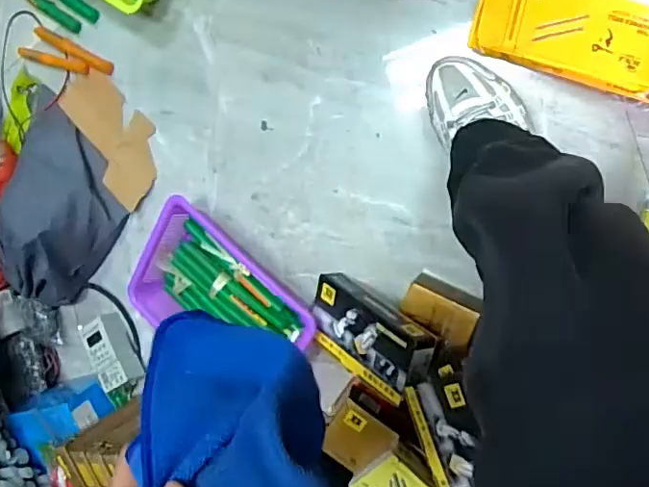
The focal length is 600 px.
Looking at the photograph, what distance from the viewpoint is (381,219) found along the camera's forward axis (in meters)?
0.79

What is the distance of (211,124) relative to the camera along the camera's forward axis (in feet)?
2.79

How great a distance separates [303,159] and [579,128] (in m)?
0.37

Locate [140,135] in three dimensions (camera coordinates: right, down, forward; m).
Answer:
(-0.302, -0.152, 0.897)

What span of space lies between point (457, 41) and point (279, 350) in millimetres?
513

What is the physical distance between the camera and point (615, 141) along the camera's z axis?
25.35 inches

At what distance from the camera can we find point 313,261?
0.83 m

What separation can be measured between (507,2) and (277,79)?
334 millimetres

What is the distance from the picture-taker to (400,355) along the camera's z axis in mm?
683

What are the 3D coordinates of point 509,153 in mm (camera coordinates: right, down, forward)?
(164, -80, 503)

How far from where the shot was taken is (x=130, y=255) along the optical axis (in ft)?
3.12

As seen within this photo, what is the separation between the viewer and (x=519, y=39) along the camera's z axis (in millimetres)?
633

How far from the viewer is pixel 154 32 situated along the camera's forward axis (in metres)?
0.86

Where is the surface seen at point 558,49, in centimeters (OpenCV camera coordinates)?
(25.9, -22.3, 61.2)

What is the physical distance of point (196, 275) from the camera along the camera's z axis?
0.87m
